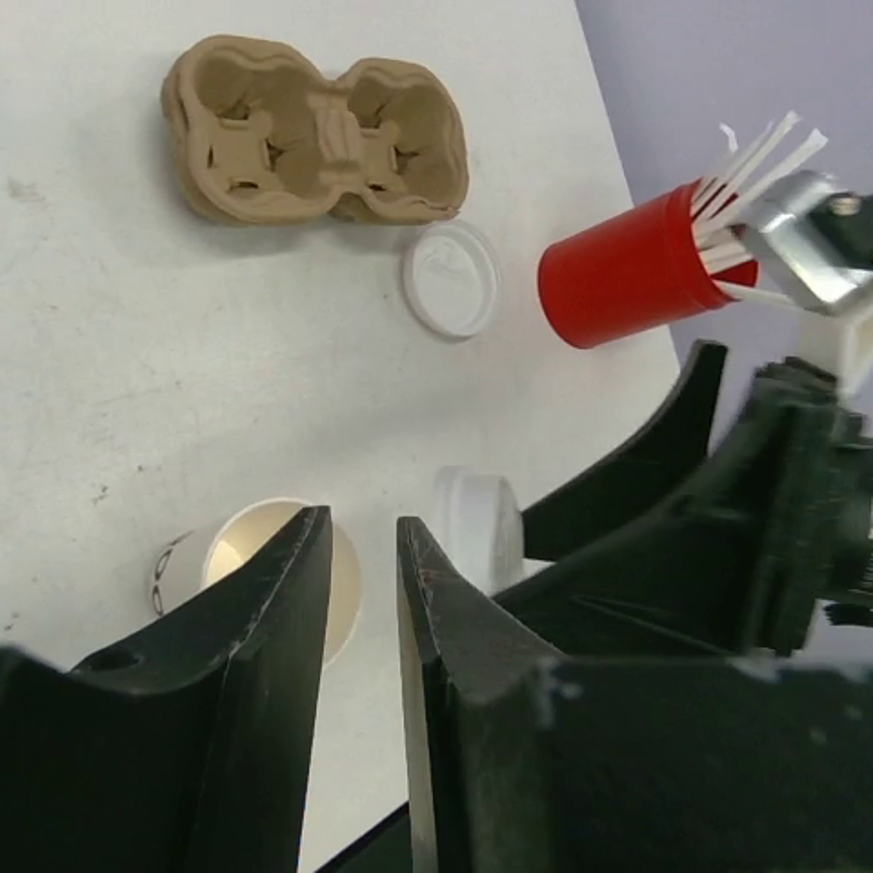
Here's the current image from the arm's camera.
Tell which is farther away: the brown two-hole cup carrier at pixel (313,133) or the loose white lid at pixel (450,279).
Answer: the loose white lid
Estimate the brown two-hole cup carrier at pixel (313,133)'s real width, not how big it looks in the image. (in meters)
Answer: 0.097 meters
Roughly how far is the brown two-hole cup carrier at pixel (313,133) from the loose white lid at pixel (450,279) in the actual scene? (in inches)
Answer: 6.7 inches
